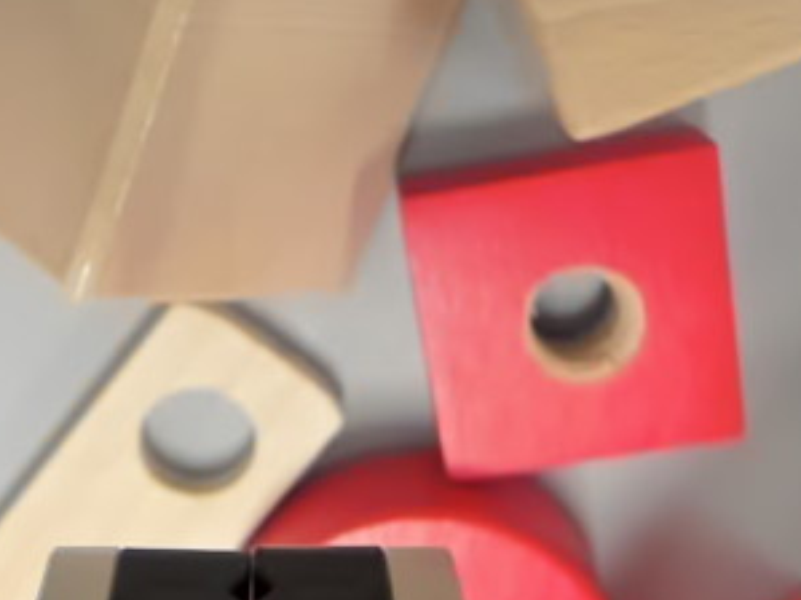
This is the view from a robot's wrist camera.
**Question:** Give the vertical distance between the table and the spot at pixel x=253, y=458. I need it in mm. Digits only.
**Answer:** 0

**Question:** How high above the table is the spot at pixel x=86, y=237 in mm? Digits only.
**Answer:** 27

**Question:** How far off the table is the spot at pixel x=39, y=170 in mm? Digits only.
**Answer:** 22

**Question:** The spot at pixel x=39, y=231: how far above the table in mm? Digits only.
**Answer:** 24

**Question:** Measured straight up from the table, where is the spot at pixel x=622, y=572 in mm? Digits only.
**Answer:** 0

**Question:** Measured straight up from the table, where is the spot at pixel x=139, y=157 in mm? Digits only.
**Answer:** 27

